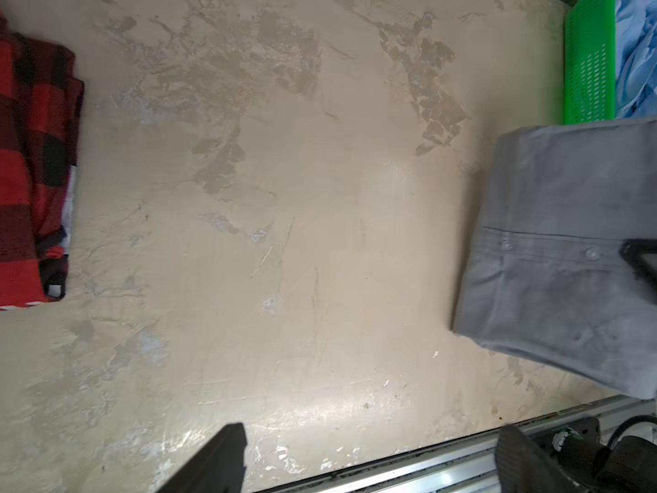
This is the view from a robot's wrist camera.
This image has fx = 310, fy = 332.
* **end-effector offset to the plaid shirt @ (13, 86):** Left: 0.260 metres / up: 0.097 metres / forward: 0.199 metres
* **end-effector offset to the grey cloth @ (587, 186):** Right: 0.235 metres / up: 0.013 metres / forward: 0.262 metres
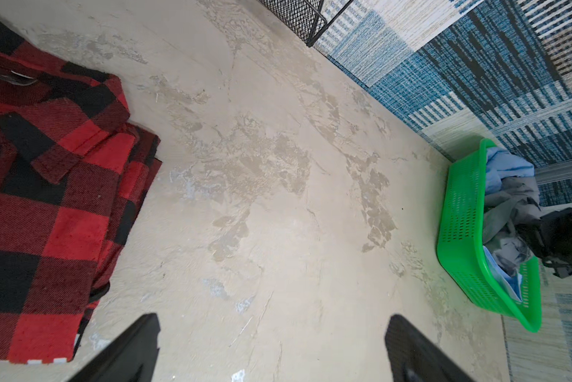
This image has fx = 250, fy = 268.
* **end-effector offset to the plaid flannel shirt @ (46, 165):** Left: 0.174 metres / up: 0.016 metres / forward: 0.120 metres
